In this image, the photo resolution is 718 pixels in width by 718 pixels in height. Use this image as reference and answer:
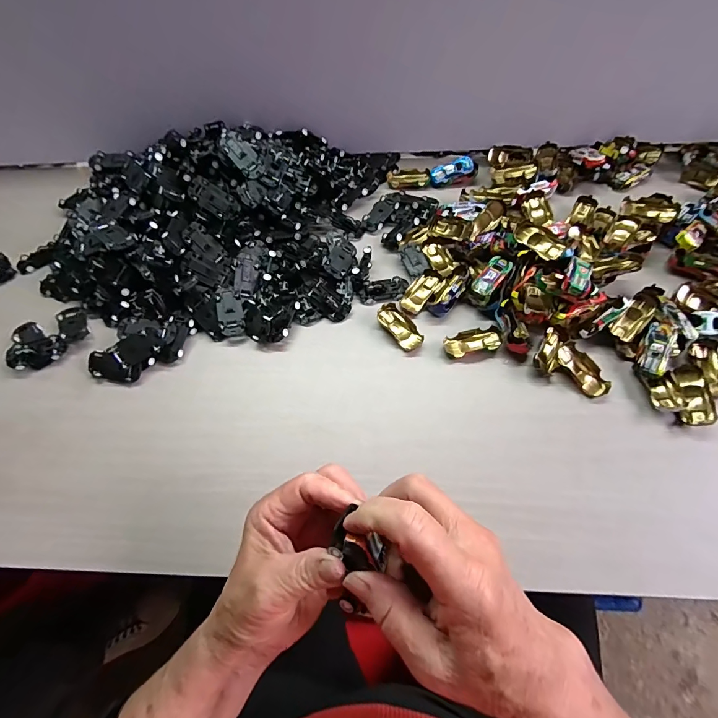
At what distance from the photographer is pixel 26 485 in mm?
396

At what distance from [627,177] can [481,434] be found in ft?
1.442

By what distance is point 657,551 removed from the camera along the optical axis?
335 mm

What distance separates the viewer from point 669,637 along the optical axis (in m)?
0.873

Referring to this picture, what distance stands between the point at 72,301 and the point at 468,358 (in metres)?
0.518

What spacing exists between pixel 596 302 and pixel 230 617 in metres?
0.448

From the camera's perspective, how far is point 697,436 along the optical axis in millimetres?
380

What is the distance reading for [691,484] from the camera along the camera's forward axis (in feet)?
1.202

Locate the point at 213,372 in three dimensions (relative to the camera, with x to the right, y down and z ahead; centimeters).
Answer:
(-17.0, 1.6, 44.9)

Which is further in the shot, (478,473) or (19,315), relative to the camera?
(19,315)

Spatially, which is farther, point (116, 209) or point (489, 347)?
point (116, 209)

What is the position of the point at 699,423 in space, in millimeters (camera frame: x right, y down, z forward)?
(333, 63, 376)

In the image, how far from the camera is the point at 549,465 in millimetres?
383

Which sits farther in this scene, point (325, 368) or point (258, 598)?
point (325, 368)

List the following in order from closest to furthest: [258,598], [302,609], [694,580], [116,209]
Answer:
[258,598] < [302,609] < [694,580] < [116,209]

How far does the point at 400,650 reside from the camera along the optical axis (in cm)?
18.7

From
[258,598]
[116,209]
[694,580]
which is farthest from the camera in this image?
[116,209]

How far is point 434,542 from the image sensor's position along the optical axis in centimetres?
17.5

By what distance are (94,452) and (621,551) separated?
1.710 ft

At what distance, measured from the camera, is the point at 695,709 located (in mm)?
811

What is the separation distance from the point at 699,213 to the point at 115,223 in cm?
71.8

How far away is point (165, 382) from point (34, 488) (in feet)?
0.524

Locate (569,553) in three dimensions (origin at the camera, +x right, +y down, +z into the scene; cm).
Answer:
(18.5, 17.1, 33.8)
